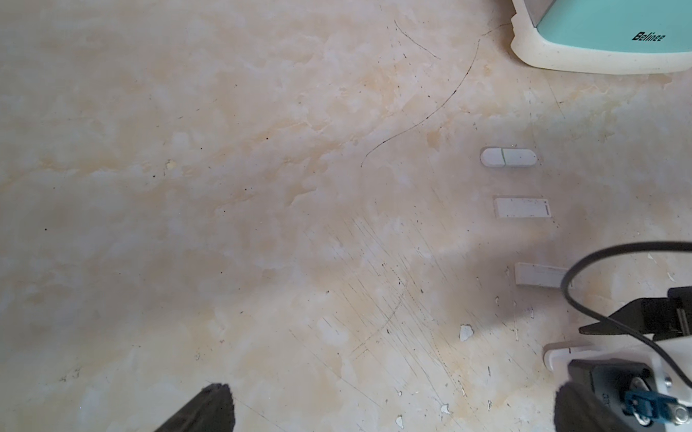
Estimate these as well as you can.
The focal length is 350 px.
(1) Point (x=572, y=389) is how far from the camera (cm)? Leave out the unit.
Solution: 8.5
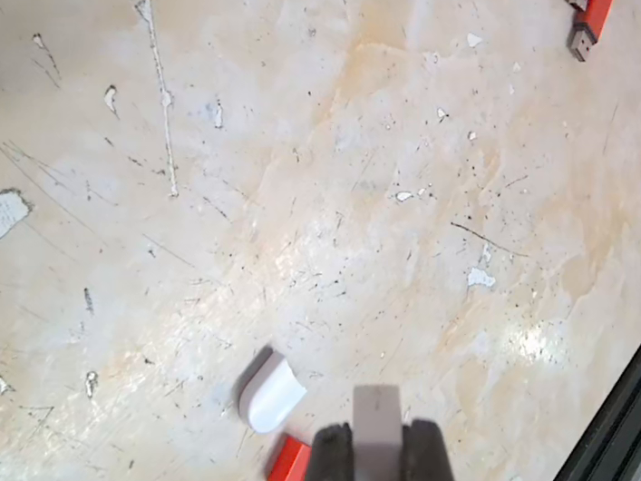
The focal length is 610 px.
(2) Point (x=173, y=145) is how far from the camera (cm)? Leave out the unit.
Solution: 18.7
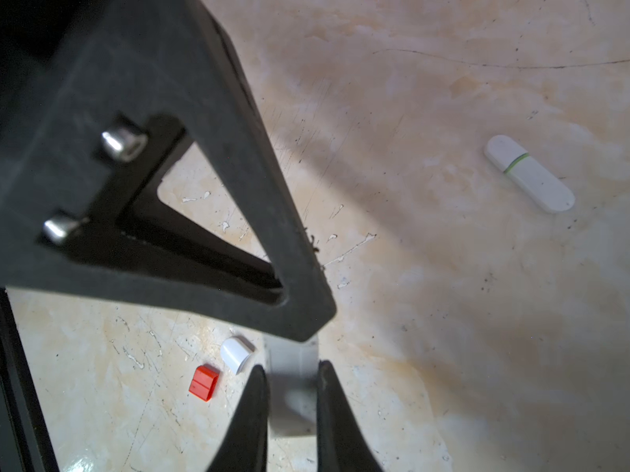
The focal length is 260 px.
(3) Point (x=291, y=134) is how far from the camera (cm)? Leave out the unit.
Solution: 23.2
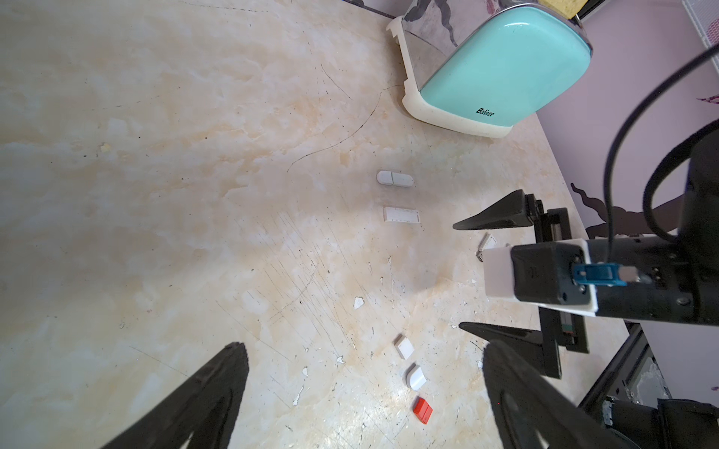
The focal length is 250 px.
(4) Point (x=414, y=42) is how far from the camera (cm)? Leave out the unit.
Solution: 39.2
